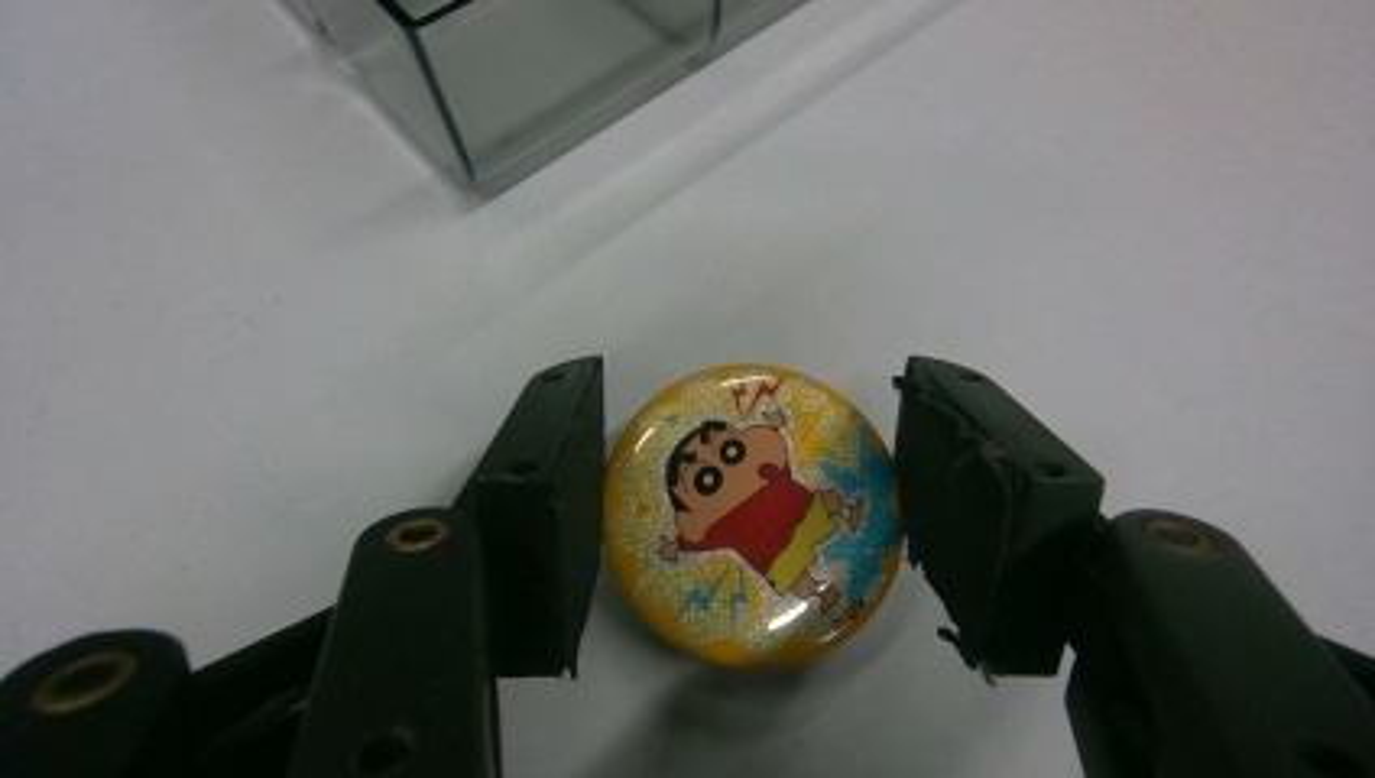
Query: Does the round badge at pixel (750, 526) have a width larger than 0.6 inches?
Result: yes
